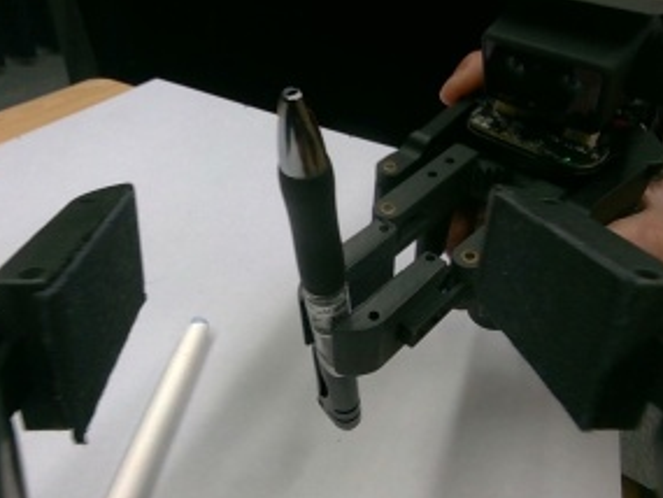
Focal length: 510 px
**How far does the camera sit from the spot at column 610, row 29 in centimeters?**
15.6 centimeters

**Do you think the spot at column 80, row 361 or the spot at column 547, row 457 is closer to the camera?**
The spot at column 80, row 361

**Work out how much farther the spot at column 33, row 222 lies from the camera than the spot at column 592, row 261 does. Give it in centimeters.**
26.2 centimeters

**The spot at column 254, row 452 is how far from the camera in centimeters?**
23.6 centimeters

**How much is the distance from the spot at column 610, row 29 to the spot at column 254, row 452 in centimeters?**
21.4 centimeters

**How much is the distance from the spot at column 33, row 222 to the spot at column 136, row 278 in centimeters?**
29.6 centimeters

